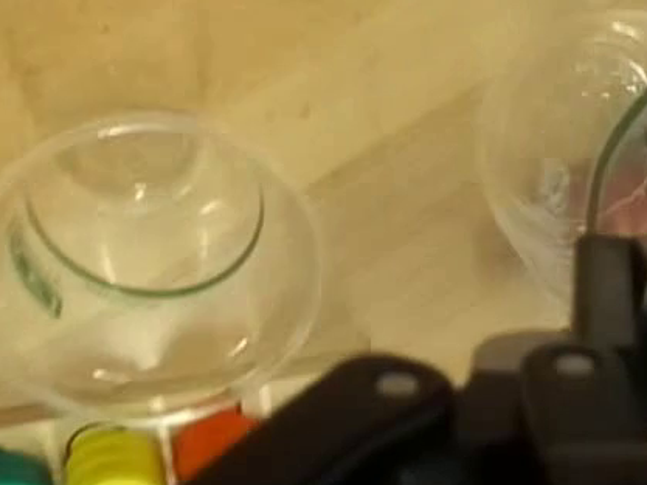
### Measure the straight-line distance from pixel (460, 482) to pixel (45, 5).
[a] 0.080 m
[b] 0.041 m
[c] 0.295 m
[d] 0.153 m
c

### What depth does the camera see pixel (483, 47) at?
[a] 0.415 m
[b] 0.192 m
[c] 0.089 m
a

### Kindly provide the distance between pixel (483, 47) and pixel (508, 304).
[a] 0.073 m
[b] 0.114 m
b

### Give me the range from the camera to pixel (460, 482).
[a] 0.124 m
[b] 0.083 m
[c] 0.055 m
a

